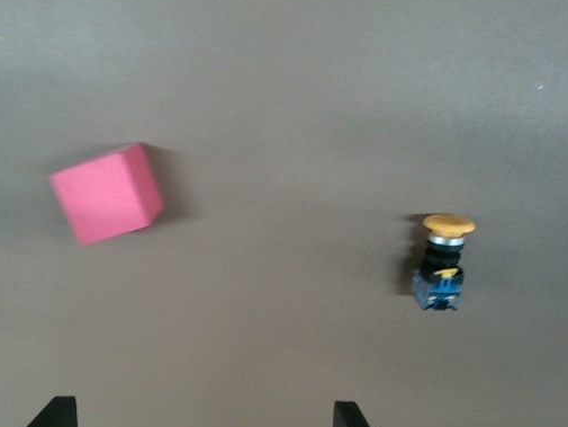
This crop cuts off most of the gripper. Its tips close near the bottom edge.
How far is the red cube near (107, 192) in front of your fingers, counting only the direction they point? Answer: 6.9in forward.
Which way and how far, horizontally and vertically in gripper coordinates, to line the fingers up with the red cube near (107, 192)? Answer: 3.3in left, 3.9in up.
